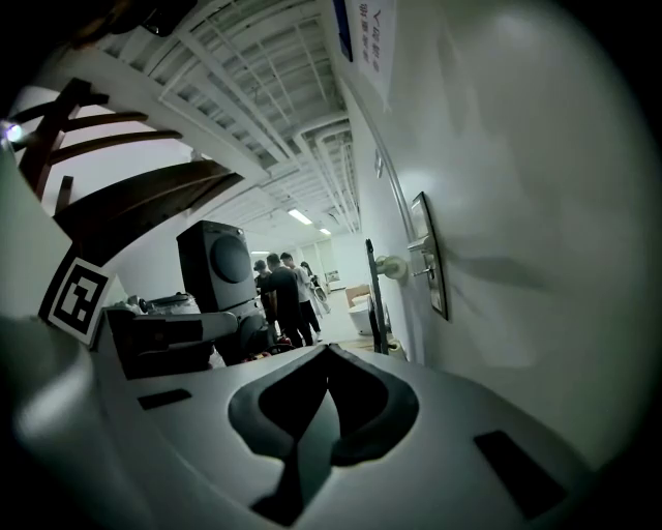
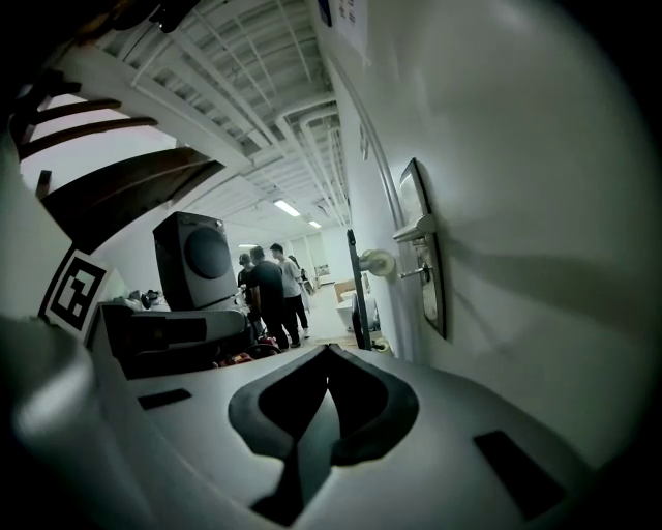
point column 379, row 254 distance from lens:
2.2 feet
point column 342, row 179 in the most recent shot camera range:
8.5 feet
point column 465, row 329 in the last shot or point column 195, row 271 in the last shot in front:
point column 465, row 329 in the last shot
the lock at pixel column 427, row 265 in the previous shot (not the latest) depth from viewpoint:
1.3 feet
